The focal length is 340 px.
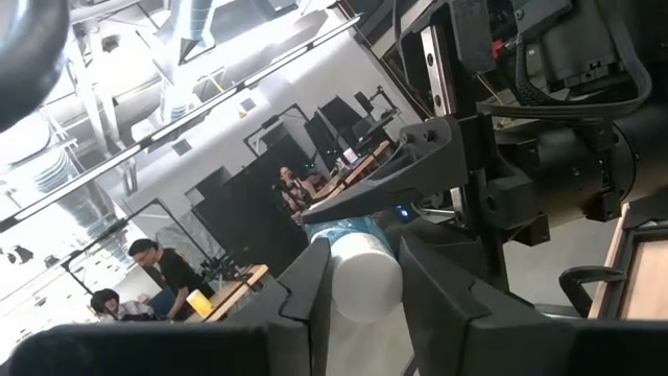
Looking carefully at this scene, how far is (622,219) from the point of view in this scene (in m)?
0.656

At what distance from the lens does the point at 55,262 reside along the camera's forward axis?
3.188 meters

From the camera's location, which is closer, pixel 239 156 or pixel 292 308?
pixel 292 308

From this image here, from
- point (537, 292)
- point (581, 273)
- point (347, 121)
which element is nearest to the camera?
point (581, 273)

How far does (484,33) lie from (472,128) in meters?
0.039

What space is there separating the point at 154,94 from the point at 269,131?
1.269 metres

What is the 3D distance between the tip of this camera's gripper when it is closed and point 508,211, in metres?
0.076

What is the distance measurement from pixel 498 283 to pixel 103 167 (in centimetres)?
402.8

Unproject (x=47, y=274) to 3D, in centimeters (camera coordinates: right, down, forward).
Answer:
(-272.5, 78.2, 315.8)

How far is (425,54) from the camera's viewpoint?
7.06 inches

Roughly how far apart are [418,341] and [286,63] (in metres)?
4.621

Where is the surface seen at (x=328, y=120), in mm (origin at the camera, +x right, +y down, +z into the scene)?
(-102, -905, 4342)

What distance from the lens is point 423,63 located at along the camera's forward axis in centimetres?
18.2

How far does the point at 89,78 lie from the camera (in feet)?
9.382

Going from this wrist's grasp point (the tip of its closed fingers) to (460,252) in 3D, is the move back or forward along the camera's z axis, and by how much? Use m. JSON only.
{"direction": "forward", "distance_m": 0.043}

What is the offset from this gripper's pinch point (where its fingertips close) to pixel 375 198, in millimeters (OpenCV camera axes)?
(7, -16, 37)

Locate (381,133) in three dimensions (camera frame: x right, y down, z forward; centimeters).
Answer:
(60.7, -77.8, 453.9)

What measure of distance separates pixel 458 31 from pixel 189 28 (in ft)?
10.417

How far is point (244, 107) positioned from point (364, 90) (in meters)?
1.654

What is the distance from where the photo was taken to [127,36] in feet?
9.296

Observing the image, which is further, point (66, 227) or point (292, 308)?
point (66, 227)

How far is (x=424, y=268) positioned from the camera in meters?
0.081

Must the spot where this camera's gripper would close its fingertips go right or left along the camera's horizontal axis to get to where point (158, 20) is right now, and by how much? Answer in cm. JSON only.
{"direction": "left", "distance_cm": 154.1}

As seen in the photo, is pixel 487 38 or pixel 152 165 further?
pixel 152 165

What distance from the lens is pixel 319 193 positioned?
3876 millimetres

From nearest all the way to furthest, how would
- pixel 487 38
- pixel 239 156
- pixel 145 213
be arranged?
pixel 487 38 < pixel 145 213 < pixel 239 156

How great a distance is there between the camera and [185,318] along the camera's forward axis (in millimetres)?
2821
